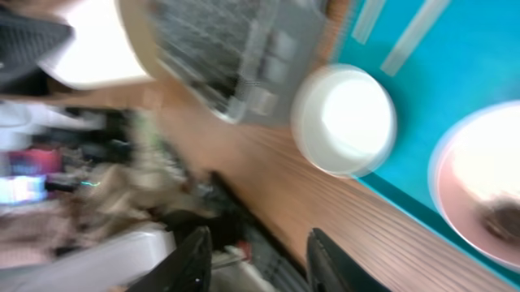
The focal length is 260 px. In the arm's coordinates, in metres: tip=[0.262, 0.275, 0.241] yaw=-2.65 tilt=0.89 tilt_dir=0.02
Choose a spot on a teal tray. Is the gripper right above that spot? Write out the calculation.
Teal tray: at (456, 78)
Spot straight below the gripper: (429, 175)
Offset right in the picture ~ 0.007 m
Offset up in the picture ~ 0.089 m
Picture right, in the arm's axes = (cos(yaw), sin(yaw)) = (cos(-2.65), sin(-2.65)) = (-0.882, -0.472)
Picture up, in the arm's axes = (-sin(yaw), cos(yaw)) = (0.472, -0.882)
Move = offset right * picture right + offset up * picture up = 0.007 * (-0.882, -0.472) + 0.089 * (0.472, -0.882) = (0.036, -0.082) m
New position = tip + move = (0.262, 0.275) + (0.036, -0.082) = (0.298, 0.193) m
Length of the move = sqrt(0.036**2 + (-0.082)**2) = 0.090 m
Lined up (within 0.02 m)? 0.090 >= 0.02, so no
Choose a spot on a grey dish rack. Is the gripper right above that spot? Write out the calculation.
Grey dish rack: at (237, 44)
Spot straight below the gripper: (429, 175)
Offset right in the picture ~ -0.294 m
Offset up in the picture ~ 0.184 m
Picture right, in the arm's axes = (cos(yaw), sin(yaw)) = (cos(-2.65), sin(-2.65)) = (-0.882, -0.472)
Picture up, in the arm's axes = (-sin(yaw), cos(yaw)) = (0.472, -0.882)
Move = offset right * picture right + offset up * picture up = -0.294 * (-0.882, -0.472) + 0.184 * (0.472, -0.882) = (0.346, -0.024) m
New position = tip + move = (0.262, 0.275) + (0.346, -0.024) = (0.608, 0.251) m
Length of the move = sqrt(0.346**2 + (-0.024)**2) = 0.347 m
Lined up (within 0.02 m)? 0.347 >= 0.02, so no
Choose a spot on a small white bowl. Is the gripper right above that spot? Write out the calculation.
Small white bowl: at (344, 113)
Spot straight below the gripper: (429, 175)
Offset right in the picture ~ -0.107 m
Offset up in the picture ~ 0.061 m
Picture right, in the arm's axes = (cos(yaw), sin(yaw)) = (cos(-2.65), sin(-2.65)) = (-0.882, -0.472)
Picture up, in the arm's axes = (-sin(yaw), cos(yaw)) = (0.472, -0.882)
Move = offset right * picture right + offset up * picture up = -0.107 * (-0.882, -0.472) + 0.061 * (0.472, -0.882) = (0.123, -0.003) m
New position = tip + move = (0.262, 0.275) + (0.123, -0.003) = (0.385, 0.272) m
Length of the move = sqrt(0.123**2 + (-0.003)**2) = 0.123 m
Lined up (within 0.02 m)? 0.123 >= 0.02, so no
